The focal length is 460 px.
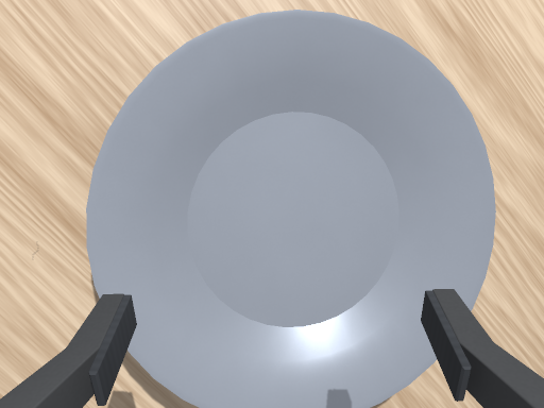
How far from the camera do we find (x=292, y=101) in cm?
18.9

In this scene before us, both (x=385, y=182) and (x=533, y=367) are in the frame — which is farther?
(x=533, y=367)

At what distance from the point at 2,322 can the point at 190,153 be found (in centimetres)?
10.0

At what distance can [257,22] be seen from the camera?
16.9 cm

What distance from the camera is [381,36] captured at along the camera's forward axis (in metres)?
0.178

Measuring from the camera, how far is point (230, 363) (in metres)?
0.188

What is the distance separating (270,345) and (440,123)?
116mm

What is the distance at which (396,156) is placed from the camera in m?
0.199

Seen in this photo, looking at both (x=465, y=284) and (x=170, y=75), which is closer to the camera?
(x=170, y=75)

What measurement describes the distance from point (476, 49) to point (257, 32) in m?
0.104

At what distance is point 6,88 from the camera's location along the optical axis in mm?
174

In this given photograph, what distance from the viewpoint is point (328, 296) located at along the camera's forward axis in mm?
202

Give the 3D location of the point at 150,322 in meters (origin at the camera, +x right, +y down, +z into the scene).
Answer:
(-0.046, 0.045, 0.177)

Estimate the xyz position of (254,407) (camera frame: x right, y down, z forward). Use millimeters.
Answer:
(-7, 82, 186)

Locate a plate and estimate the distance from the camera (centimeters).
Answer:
[289, 213], 19.5 centimeters

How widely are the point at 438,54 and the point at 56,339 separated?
20.1cm

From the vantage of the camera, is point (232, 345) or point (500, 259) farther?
point (500, 259)

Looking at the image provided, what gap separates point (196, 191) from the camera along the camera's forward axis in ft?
0.614
